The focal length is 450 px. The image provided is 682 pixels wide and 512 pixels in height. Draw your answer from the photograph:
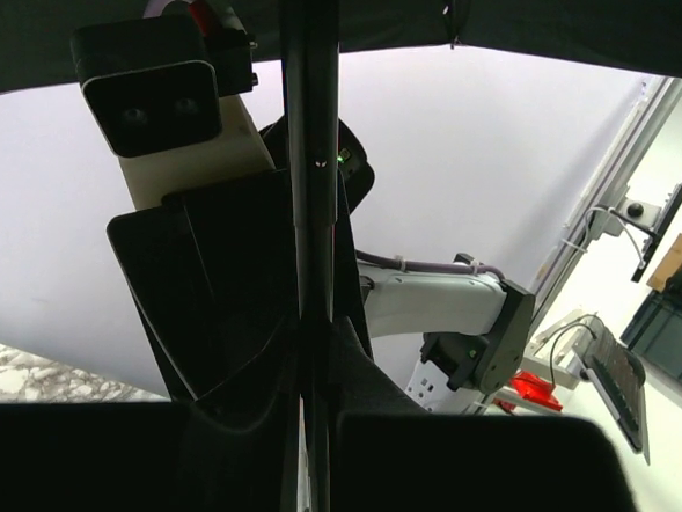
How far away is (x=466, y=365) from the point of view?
1.523 ft

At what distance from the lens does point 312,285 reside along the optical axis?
0.11 metres

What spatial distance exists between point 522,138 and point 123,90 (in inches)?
28.19

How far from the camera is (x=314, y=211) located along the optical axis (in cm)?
10.2

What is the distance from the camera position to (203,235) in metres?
0.17

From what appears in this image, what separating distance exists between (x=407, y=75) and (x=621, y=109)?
363 millimetres

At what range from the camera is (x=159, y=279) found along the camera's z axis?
158mm

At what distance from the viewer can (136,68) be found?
13.6 cm

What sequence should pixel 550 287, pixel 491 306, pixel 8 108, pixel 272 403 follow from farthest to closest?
pixel 550 287 → pixel 8 108 → pixel 491 306 → pixel 272 403

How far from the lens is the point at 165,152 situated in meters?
0.16

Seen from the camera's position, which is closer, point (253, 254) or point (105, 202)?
point (253, 254)

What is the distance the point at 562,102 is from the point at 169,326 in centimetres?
75.5

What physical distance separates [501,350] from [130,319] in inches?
23.93

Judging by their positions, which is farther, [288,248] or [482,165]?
[482,165]

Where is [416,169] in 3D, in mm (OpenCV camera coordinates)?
(121, -139, 738)

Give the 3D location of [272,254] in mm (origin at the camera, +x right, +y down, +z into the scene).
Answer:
(-27, -1, 180)

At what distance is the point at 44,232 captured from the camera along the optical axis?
714 mm

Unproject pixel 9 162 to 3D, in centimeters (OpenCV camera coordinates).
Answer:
(-50.0, -14.1, 67.9)

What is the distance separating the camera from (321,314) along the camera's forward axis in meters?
0.12

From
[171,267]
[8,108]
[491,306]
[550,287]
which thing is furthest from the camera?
[550,287]

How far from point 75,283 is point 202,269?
2.280 feet

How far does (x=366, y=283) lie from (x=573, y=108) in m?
0.59
